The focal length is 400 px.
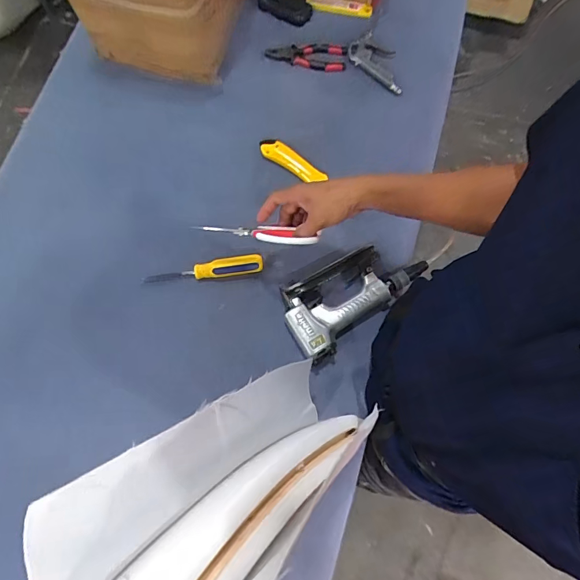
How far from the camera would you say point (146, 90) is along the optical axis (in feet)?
2.339

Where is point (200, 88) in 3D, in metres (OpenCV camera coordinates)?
(-0.163, -0.366, 0.731)

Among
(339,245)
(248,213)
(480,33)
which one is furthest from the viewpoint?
(480,33)

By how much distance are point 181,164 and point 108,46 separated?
0.261 metres

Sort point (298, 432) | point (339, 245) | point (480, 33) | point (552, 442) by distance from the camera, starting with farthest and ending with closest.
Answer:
point (480, 33) > point (339, 245) > point (298, 432) > point (552, 442)

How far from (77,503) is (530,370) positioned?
11.78 inches

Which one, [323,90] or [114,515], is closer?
[114,515]

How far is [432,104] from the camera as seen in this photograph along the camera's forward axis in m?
0.837

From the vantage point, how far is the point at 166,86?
0.715 metres

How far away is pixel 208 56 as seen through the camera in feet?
2.471

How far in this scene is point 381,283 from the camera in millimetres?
658

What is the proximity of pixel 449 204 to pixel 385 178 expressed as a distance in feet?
0.277

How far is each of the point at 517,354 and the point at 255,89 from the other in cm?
66.8

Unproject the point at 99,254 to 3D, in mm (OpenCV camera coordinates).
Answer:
(-349, -65, 736)

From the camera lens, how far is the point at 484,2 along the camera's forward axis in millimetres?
1421

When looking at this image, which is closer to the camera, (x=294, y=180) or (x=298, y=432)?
(x=298, y=432)

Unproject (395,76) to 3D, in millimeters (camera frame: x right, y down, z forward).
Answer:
(207, -419, 790)

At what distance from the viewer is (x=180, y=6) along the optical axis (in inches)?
23.78

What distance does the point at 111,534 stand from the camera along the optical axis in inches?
10.60

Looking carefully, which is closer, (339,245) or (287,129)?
(339,245)

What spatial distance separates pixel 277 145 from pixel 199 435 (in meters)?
0.545

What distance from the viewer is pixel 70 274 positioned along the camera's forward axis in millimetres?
735

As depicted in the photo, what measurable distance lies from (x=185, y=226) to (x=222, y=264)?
145mm
